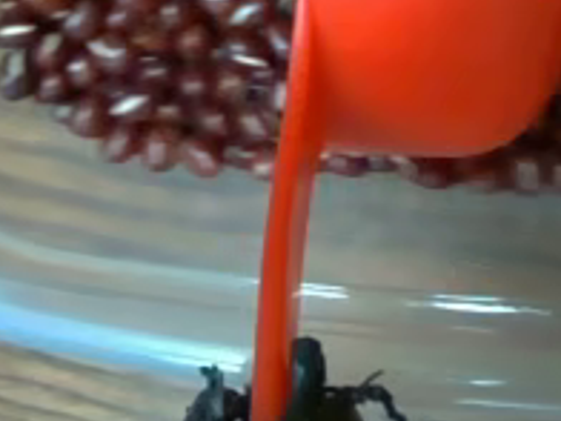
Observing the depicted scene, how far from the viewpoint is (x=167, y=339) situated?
19.4cm

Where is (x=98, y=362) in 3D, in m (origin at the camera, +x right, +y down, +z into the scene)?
(-0.038, 0.031, 0.201)

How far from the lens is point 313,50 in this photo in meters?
0.092

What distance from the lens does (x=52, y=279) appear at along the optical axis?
20.0 cm

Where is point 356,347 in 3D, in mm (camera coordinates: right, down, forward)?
(15, 26, 182)

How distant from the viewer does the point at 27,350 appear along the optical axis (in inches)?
8.09

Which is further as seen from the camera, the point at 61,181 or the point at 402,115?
the point at 61,181

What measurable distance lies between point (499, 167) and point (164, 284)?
0.081 meters

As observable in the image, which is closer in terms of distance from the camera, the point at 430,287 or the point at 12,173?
the point at 430,287

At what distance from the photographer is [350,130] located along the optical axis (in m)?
0.101

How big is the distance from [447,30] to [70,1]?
69 mm

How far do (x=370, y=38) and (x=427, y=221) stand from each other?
85mm

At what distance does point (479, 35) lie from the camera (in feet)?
0.303

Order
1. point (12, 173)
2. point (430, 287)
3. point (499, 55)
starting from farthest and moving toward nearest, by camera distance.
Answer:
point (12, 173)
point (430, 287)
point (499, 55)

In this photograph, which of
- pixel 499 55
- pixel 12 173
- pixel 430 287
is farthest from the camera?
pixel 12 173

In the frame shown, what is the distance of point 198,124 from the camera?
0.141 metres

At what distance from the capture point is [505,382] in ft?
0.574

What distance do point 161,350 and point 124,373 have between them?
11 millimetres

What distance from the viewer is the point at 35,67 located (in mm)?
145

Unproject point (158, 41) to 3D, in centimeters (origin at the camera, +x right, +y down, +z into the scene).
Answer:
(-1.8, -2.5, 13.7)

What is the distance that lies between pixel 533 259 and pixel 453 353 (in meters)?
0.024

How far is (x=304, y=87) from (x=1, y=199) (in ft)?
0.410
